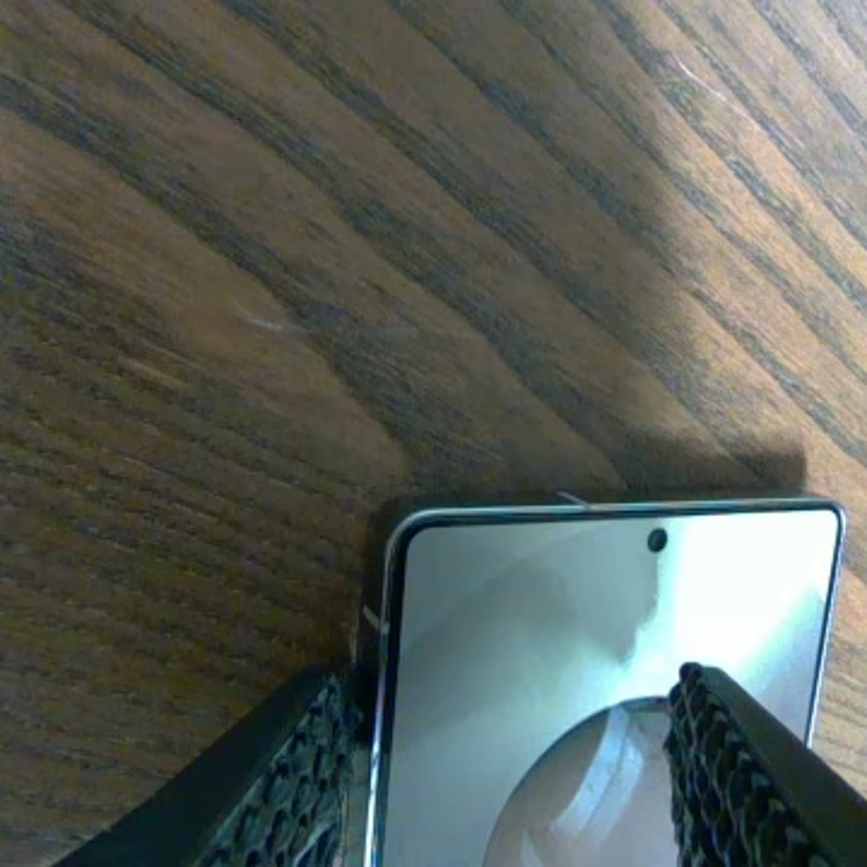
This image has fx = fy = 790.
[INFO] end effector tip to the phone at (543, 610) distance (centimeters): 1.4
